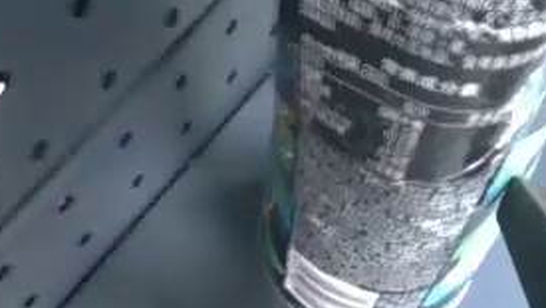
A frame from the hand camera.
Find the depth of the point at column 384, row 40.
Looks like 9.5 cm.

The point at column 443, row 62 and the point at column 229, row 273: which of them is farther from the lens?
The more distant is the point at column 229, row 273.

Please verify whether the lens is less than 6.3 cm from the point at column 342, row 305.
no

